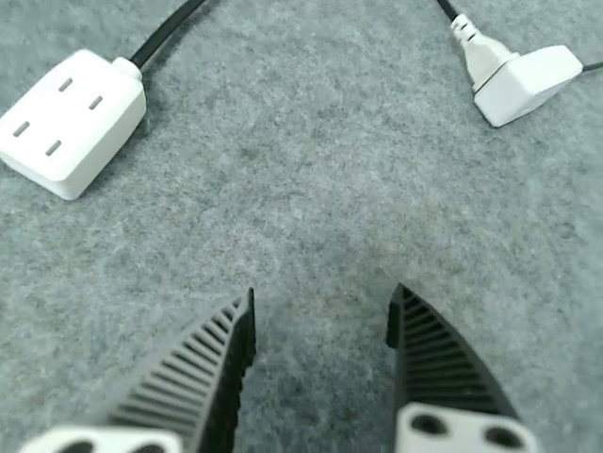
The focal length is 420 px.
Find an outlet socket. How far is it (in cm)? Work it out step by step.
Pixel: (69, 124)
Edges: (24, 175), (124, 58)
Size in the image = √((124 − 24)² + (175 − 58)²) = 154 px
True size ≈ 5.1 cm
Distance from the camera = focal length × true size / size in the image = 420 × 5.1 / 154 = 13.9 cm
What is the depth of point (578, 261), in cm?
18.2
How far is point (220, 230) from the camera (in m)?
0.151
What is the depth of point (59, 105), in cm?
13.2
